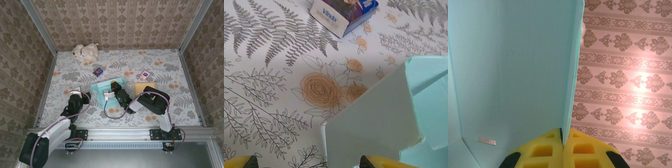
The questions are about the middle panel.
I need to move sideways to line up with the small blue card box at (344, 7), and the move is 4 centimetres right.
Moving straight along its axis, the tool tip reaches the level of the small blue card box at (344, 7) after 19 centimetres.
